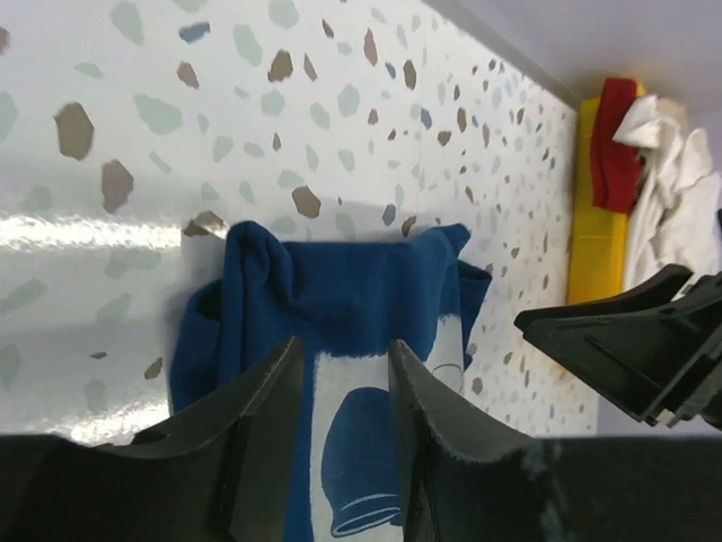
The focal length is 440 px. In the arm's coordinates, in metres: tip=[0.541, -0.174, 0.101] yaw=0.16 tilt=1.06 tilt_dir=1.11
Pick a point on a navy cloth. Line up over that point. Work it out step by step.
Navy cloth: at (350, 298)
Going straight down, the gripper lands at: (244, 324)
Offset right in the image ≈ 0.047 m
Offset up in the image ≈ 0.010 m
Image right, in the arm's axes = (cos(yaw), sin(yaw)) = (cos(0.16), sin(0.16)) = (0.987, 0.159)
Image up, in the arm's axes = (-sin(yaw), cos(yaw)) = (-0.159, 0.987)
Move = offset right × image right + offset up × image up = 0.047 × (0.987, 0.159) + 0.010 × (-0.159, 0.987) = (0.045, 0.017) m
New position = tip + move = (0.541, -0.174) + (0.045, 0.017) = (0.586, -0.157) m
Length of the move = √(0.045² + 0.017²) = 0.048 m
Lined up before the move (within 0.02 m)? 0.048 ≥ 0.02, so no
